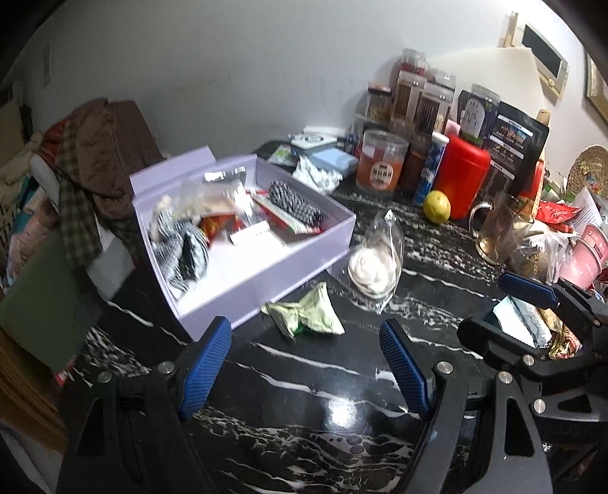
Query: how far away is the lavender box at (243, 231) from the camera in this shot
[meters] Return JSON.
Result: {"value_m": 0.302}
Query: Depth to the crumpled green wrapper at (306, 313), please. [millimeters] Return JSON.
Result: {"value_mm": 223}
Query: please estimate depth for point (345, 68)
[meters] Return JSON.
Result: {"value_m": 0.426}
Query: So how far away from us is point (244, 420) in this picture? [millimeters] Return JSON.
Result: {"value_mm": 160}
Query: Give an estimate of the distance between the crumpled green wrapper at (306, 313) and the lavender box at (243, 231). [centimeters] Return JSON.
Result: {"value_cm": 14.4}
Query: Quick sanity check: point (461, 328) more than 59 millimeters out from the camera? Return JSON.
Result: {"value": true}
